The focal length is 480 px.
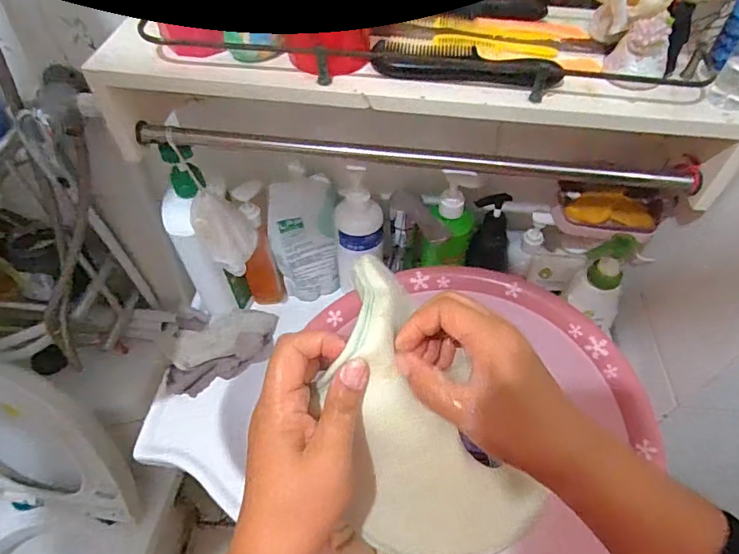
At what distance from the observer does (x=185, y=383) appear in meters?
0.652

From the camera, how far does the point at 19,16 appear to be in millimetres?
549

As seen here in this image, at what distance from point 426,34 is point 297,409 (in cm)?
38.5

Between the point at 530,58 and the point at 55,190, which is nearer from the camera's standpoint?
the point at 530,58

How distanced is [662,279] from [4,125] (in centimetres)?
84.1

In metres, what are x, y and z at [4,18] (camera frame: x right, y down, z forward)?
(-0.392, -0.280, 0.547)

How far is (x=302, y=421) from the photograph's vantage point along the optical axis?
0.270 metres

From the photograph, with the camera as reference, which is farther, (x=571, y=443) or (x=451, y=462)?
(x=451, y=462)

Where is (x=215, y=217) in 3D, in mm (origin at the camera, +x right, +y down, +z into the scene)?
(-172, -68, 554)

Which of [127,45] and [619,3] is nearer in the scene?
[619,3]

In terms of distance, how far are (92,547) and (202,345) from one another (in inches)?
33.81

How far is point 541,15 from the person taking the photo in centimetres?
51.2

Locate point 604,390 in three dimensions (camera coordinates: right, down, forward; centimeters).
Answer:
(24.9, 12.0, 48.9)

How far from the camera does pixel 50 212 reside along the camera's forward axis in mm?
678

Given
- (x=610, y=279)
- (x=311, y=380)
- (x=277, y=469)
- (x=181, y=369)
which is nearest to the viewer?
(x=277, y=469)

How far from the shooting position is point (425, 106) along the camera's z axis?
0.423m

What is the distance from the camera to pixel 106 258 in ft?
2.714

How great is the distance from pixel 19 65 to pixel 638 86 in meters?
0.665

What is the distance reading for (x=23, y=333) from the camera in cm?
81.9

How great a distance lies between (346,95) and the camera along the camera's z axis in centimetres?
42.6

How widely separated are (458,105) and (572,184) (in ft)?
0.762

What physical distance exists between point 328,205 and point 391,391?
407 mm

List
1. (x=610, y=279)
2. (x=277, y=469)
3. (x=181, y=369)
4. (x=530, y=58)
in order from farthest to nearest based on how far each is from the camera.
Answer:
(x=181, y=369), (x=610, y=279), (x=530, y=58), (x=277, y=469)
